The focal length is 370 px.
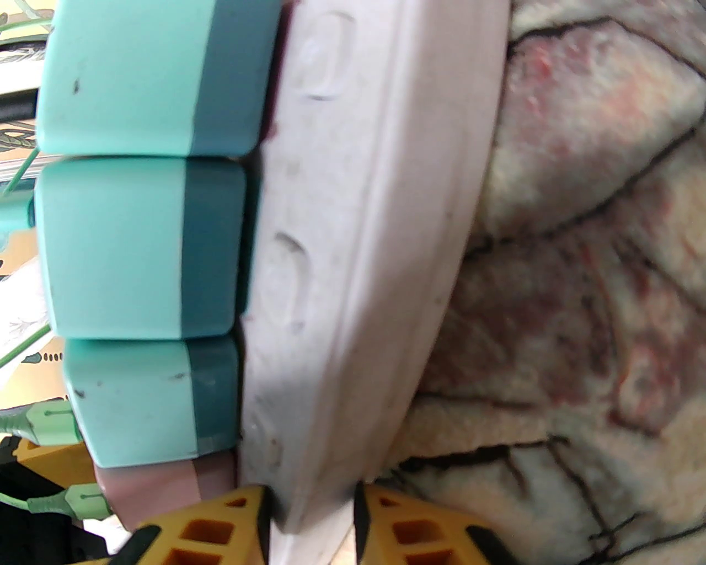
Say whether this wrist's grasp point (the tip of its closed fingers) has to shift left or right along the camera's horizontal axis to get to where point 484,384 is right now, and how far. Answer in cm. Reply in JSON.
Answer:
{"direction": "right", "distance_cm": 3.1}

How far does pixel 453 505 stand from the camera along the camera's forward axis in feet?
0.244

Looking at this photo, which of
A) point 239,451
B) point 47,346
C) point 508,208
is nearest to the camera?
point 508,208

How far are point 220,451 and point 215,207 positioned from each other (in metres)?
0.077

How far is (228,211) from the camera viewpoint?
0.240 ft

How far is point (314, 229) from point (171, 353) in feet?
0.156

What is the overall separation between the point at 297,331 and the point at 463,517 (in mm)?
54

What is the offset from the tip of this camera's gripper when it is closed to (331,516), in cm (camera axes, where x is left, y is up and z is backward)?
(-0.1, -1.7, 0.0)

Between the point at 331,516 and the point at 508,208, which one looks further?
the point at 331,516

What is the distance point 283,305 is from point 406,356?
1.01 inches

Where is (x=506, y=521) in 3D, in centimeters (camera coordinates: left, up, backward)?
(-4.2, -5.2, -6.1)

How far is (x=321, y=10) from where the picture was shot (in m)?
0.052

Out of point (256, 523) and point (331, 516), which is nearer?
point (256, 523)

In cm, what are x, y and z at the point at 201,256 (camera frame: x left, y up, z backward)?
(2.4, 0.6, -7.4)

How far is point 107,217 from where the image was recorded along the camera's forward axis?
0.062 m

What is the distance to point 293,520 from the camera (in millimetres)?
83

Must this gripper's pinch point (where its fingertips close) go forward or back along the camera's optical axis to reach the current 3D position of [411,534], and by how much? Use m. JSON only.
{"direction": "back", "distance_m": 0.025}

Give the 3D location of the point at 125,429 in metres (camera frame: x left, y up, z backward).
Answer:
(0.050, -0.037, -0.081)

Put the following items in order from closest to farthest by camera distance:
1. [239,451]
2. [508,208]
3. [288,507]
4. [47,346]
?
[508,208] → [288,507] → [239,451] → [47,346]

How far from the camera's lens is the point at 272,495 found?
88mm

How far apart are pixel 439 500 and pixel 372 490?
0.019 m

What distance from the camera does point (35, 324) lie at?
571mm

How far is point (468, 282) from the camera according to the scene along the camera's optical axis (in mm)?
70

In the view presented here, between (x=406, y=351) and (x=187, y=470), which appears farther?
(x=187, y=470)

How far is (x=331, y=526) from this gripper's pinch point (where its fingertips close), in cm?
2.5

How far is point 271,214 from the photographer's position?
0.072m

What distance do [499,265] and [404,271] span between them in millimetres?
20
